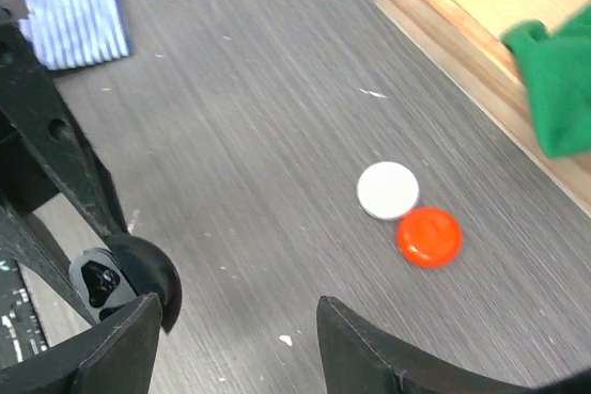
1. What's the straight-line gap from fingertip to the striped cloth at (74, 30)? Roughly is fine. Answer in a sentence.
Measured at the fingertips, my distance to the striped cloth at (74, 30) is 420 millimetres.
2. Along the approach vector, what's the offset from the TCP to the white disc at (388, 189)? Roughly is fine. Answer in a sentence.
The along-axis distance from the fingertips to the white disc at (388, 189) works out to 184 millimetres.
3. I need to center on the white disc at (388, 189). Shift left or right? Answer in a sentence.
To grasp the white disc at (388, 189), the jaws have to slide right.
